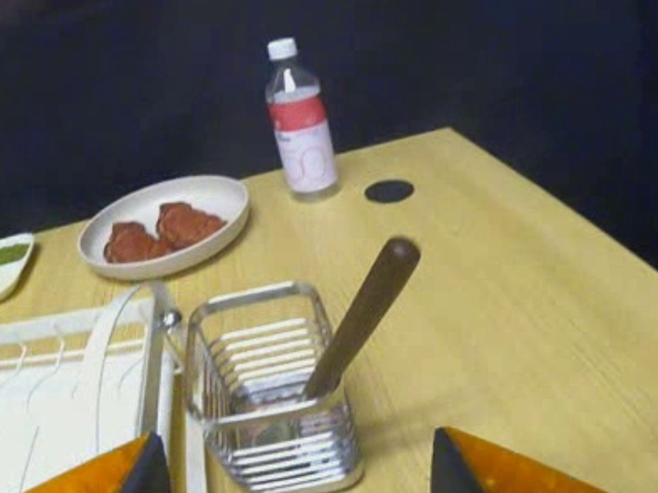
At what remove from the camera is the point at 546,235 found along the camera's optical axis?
0.413 meters

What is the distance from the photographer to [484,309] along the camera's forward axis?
354 mm

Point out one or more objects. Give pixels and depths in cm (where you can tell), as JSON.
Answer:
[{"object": "red label", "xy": [301, 119], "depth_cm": 52.1}, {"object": "wooden table", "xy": [610, 383], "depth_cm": 27.0}, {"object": "wire basket", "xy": [274, 396]}, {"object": "brown handle", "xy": [361, 316], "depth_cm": 16.8}]

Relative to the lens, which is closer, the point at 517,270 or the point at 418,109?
the point at 517,270

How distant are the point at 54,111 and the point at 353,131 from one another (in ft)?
1.324

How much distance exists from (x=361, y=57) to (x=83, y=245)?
436 millimetres

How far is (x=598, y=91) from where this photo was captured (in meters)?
0.722

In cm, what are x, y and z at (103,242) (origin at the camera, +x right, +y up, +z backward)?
(-23.9, 0.3, -55.0)

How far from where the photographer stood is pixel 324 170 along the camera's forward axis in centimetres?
55.3

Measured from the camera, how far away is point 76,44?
0.594 meters

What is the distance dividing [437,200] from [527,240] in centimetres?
11.8

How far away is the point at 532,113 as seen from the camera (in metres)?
0.744

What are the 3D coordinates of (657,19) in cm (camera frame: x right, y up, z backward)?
(45.8, 34.6, -59.3)

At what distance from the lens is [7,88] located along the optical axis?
60.3cm

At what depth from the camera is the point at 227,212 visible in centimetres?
55.5

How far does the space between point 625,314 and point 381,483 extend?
19.3 centimetres

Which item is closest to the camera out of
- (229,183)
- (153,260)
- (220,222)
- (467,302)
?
(467,302)

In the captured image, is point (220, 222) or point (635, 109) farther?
point (635, 109)
